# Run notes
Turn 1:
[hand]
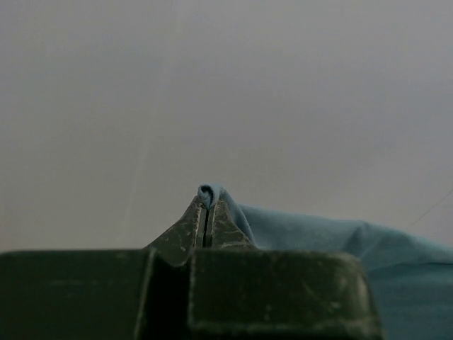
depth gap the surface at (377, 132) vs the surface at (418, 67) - 7.8 cm
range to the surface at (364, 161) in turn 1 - 57.6 cm
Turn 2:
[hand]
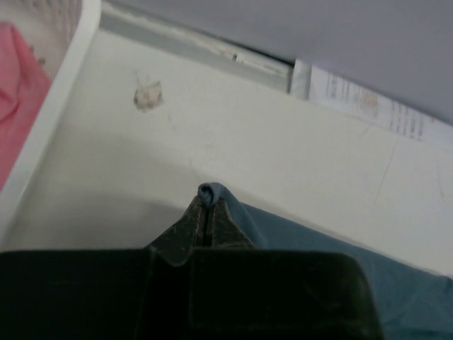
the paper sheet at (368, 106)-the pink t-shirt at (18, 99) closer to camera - the pink t-shirt
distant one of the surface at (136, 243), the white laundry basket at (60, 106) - the surface at (136, 243)
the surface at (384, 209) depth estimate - 31.8 cm
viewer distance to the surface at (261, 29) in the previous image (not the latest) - 35.0 cm
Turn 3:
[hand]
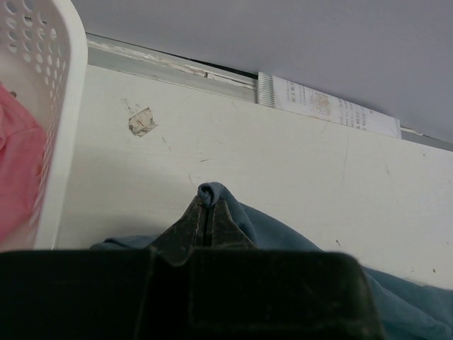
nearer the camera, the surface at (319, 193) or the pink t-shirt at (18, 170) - the pink t-shirt at (18, 170)
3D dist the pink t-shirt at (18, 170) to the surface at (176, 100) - 15.6 cm
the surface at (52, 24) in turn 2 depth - 21.5 cm
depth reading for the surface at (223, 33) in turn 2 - 30.9 cm
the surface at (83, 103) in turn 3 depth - 24.4 cm
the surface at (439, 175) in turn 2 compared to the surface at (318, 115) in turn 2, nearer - the surface at (318, 115) in turn 2
